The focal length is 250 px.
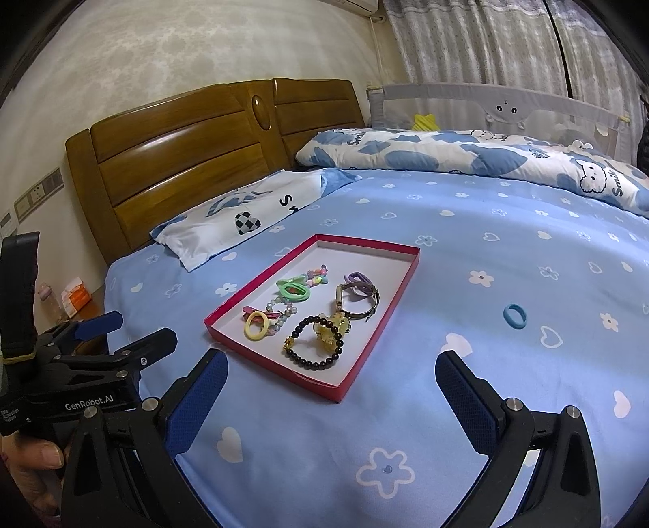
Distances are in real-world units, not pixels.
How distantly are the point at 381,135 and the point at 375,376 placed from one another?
3.840 ft

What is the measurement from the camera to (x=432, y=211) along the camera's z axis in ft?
1.844

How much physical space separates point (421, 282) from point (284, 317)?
20.7cm

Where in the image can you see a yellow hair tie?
(256,325)

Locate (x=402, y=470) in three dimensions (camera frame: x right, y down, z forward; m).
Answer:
(0.057, 0.150, 0.147)

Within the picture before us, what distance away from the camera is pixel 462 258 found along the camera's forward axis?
1.268ft

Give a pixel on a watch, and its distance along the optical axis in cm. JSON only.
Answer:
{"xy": [357, 303], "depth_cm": 34.4}

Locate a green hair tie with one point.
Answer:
(293, 291)

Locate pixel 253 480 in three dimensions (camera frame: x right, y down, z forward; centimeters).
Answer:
(-6.6, 17.4, 15.5)

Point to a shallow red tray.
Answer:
(311, 377)

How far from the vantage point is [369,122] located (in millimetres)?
1593

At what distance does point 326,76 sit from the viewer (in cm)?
127.0

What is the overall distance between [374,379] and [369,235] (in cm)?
33.9

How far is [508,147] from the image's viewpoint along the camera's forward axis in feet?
2.413

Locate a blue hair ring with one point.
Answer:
[515, 316]

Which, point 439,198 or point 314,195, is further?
point 314,195

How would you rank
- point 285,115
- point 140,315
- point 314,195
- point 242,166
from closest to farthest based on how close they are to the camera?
1. point 140,315
2. point 314,195
3. point 242,166
4. point 285,115

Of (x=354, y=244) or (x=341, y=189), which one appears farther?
(x=341, y=189)

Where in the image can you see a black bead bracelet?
(314, 342)

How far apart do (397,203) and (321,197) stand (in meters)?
0.274

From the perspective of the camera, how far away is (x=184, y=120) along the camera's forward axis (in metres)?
0.716

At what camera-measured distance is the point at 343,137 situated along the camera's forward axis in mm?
1130

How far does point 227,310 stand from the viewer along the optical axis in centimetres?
34.4
